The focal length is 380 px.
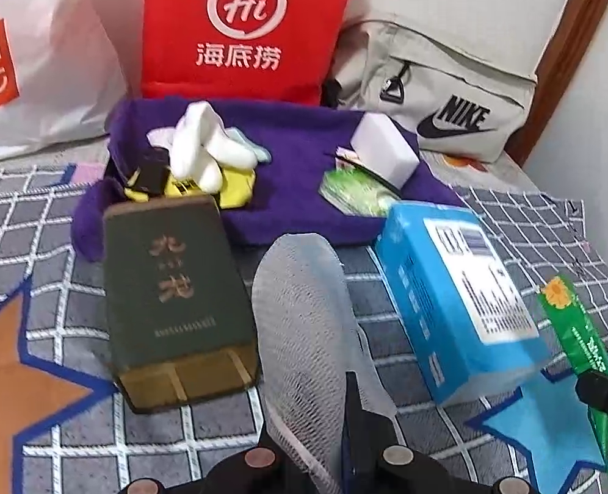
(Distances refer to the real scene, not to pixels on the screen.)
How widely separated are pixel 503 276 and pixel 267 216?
19.3 cm

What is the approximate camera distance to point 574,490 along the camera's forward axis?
0.623 feet

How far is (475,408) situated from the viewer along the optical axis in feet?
0.80

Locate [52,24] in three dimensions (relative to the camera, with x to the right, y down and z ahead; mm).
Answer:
(-227, -208, 237)

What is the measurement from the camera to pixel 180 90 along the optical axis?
411 mm

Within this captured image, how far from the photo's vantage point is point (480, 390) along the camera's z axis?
228mm

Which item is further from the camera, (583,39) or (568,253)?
(583,39)

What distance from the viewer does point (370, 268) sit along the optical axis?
322mm

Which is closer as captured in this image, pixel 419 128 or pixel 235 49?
pixel 235 49

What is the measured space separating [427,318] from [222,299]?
5.67 inches

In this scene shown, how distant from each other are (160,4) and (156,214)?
276 mm

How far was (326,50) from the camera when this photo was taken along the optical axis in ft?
1.36

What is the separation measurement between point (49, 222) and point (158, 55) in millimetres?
227

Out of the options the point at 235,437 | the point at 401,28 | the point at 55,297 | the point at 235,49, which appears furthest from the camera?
the point at 401,28

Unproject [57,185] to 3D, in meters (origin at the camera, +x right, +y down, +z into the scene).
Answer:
(-0.245, -0.067, 0.312)

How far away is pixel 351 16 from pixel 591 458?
2.056 feet

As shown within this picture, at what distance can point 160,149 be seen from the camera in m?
0.34

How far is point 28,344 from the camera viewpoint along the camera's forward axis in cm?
19.7

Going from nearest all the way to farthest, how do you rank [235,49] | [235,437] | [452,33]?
[235,437] → [235,49] → [452,33]

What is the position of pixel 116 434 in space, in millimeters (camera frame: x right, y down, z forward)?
(-110, 105, 178)

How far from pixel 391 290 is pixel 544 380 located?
16.6cm

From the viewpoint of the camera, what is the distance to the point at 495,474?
0.20m

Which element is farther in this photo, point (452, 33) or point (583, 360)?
point (452, 33)
